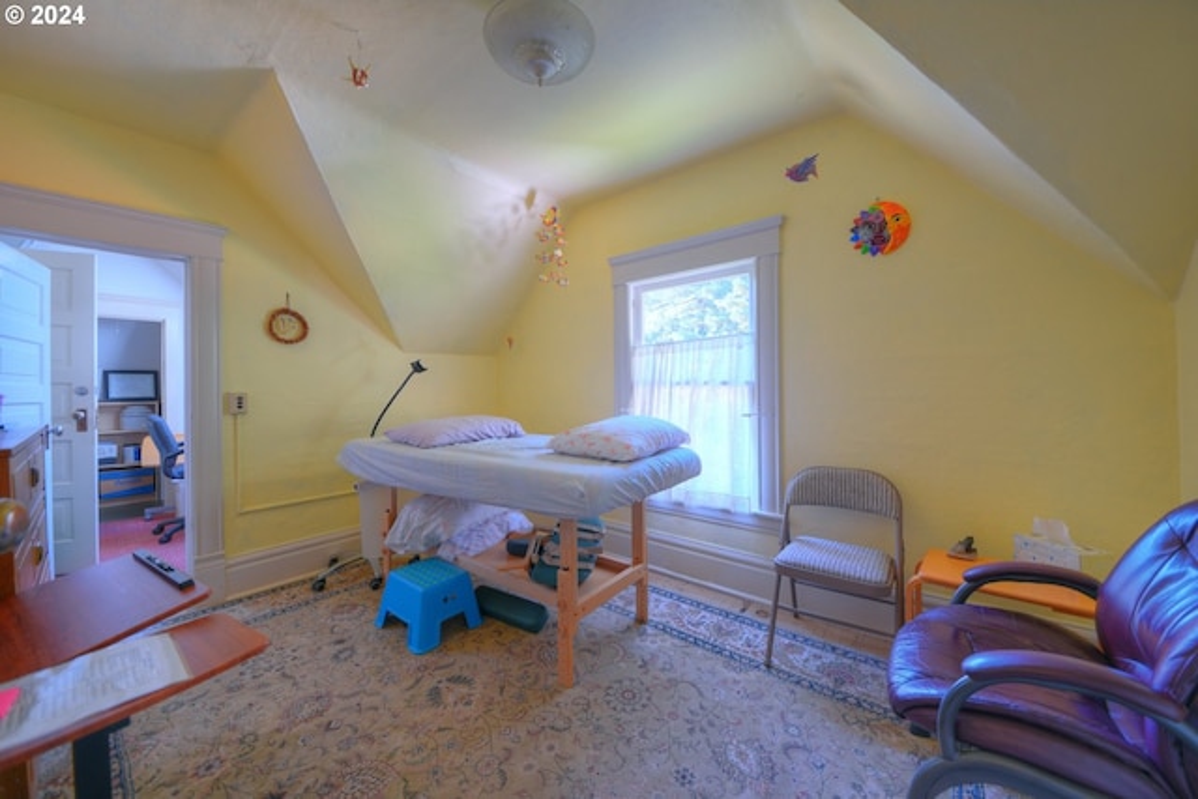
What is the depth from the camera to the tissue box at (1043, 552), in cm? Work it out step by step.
Opposite edges: (1013, 546), (1081, 557)
True span across the view: about 26.7 cm
Apparent span = sqrt((1081 - 1013)^2 + (557 - 546)^2) = 69 px
Focal length: about 440 px
Depth = focal length * true span / apparent span = 440 * 26.7 / 69 = 170.3 cm
